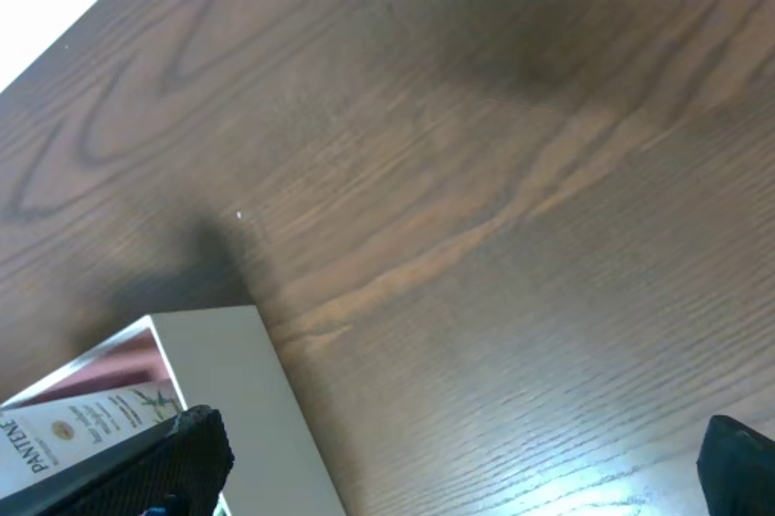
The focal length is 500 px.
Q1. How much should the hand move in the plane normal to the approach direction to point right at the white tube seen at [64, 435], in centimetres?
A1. Go 19 cm to the left and 10 cm down.

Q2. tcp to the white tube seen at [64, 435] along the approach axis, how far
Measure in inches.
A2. 4 in.

